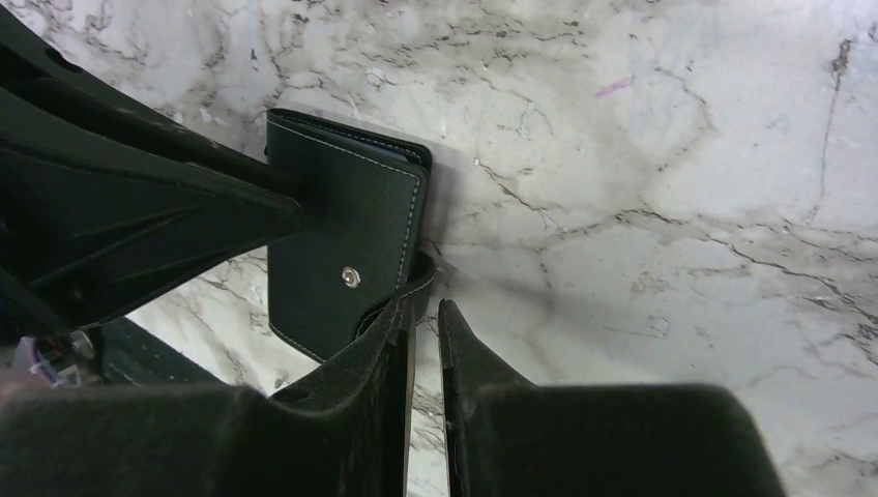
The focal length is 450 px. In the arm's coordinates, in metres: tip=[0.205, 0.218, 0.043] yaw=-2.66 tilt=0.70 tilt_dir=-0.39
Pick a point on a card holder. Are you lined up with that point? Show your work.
Card holder: at (349, 264)
Going straight down, the gripper lands at: (466, 275)
Gap right in the picture ≈ -0.042 m
Gap up in the picture ≈ 0.003 m
Picture right, in the arm's axes = (cos(yaw), sin(yaw)) = (cos(-2.66), sin(-2.66)) = (-0.886, -0.463)
Picture up, in the arm's axes = (-sin(yaw), cos(yaw)) = (0.463, -0.886)
Move = gap right × picture right + gap up × picture up = -0.042 × (-0.886, -0.463) + 0.003 × (0.463, -0.886) = (0.039, 0.017) m
New position = tip + move = (0.205, 0.218) + (0.039, 0.017) = (0.244, 0.235) m
Distance to move = √(0.039² + 0.017²) = 0.043 m
Lined up (within 0.02 m)? 0.043 ≥ 0.02, so no
